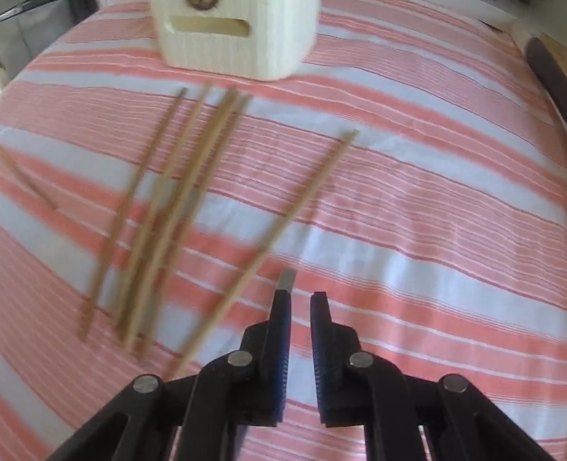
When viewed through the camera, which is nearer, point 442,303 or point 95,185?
point 442,303

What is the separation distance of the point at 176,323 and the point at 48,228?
143mm

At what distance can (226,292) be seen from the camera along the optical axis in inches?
7.10

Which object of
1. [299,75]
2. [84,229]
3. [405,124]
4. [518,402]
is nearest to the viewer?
[518,402]

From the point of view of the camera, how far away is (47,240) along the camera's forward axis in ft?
0.628

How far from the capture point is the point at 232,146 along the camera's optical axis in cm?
23.4

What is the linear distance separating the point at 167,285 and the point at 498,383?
22.7cm

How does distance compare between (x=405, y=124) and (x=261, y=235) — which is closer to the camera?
(x=261, y=235)

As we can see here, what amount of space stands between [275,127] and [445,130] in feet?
0.529

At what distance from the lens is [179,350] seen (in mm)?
162

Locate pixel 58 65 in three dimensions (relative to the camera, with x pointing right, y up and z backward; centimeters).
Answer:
(-35.2, 24.7, -32.2)

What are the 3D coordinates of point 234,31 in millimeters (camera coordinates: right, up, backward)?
(-48, 182, -236)

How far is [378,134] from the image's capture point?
245mm

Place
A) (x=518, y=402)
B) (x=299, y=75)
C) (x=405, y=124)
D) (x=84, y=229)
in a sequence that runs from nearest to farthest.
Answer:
(x=518, y=402), (x=84, y=229), (x=405, y=124), (x=299, y=75)

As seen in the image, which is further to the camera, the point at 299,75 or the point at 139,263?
the point at 299,75

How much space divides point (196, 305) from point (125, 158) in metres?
0.143

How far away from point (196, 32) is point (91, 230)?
20.9 centimetres

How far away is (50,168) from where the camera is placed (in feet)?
0.742

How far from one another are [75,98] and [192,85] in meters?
0.158

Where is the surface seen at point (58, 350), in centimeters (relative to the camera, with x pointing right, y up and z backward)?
(-15.2, -8.3, -15.3)

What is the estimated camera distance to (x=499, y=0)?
0.449 meters

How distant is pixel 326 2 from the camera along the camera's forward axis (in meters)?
0.401

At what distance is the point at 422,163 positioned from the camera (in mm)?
232
